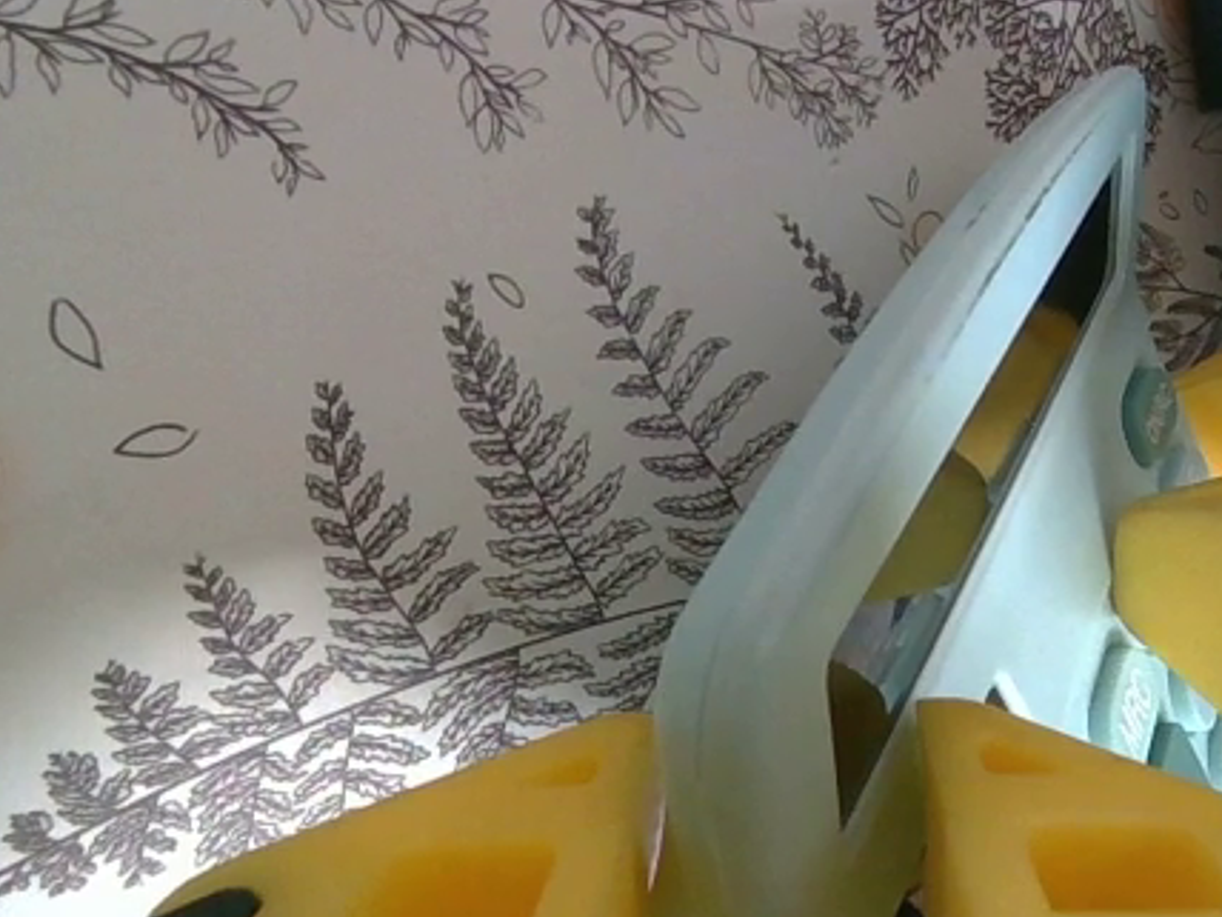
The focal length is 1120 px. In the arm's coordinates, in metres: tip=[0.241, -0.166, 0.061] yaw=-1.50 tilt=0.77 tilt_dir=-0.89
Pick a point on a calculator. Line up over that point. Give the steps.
Calculator: pixel (812, 604)
Going straight down, the gripper lands at: (787, 757)
Offset right in the picture: about -0.005 m, after correcting for the viewing angle (in raw pixels, the point is right of the landing spot)
Offset up in the picture: about 0.016 m
Picture right, in the arm's axes = (cos(yaw), sin(yaw)) = (cos(-1.50), sin(-1.50)) = (0.071, -0.997)
Picture up, in the arm's axes = (-sin(yaw), cos(yaw)) = (0.997, 0.071)
Move = offset right * picture right + offset up * picture up = -0.005 * (0.071, -0.997) + 0.016 * (0.997, 0.071) = (0.016, 0.006) m
Goal = tip + move = (0.241, -0.166) + (0.016, 0.006) = (0.257, -0.160) m
Length of the move = sqrt(0.016^2 + 0.006^2) = 0.017 m
Lined up to begin with (within 0.02 m)? 0.017 < 0.02, so yes
